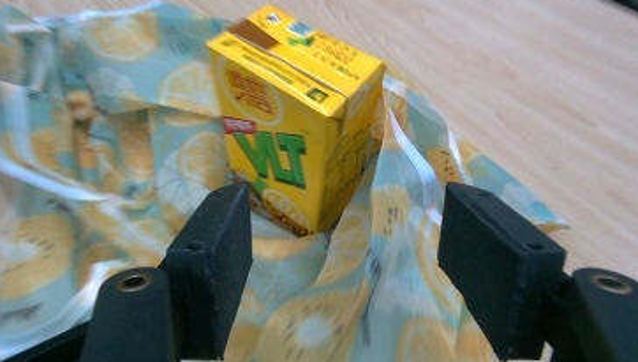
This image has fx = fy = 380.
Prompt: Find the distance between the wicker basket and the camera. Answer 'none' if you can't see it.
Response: none

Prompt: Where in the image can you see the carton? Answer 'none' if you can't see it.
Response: (x=298, y=120)

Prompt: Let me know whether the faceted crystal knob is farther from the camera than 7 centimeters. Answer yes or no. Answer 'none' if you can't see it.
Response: none

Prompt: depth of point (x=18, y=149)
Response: 18.8 centimeters

